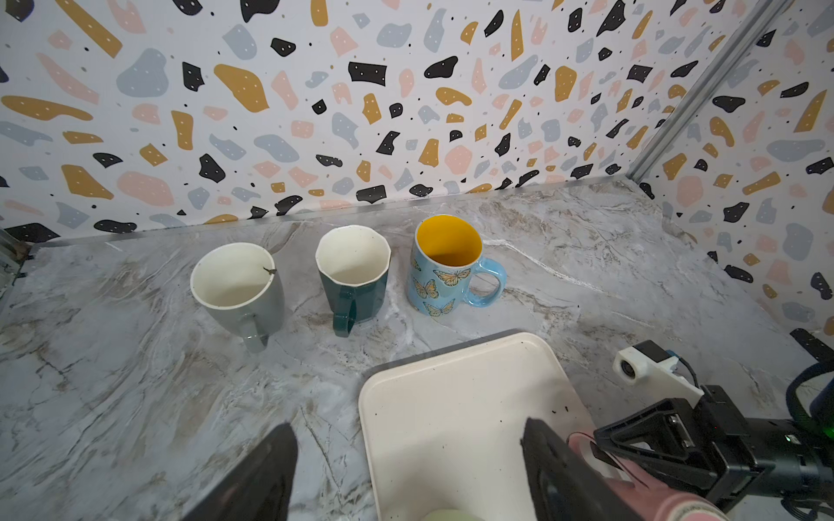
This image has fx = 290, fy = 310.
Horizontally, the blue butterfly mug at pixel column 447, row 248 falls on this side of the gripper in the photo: right
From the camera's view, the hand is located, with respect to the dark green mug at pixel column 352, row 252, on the right.
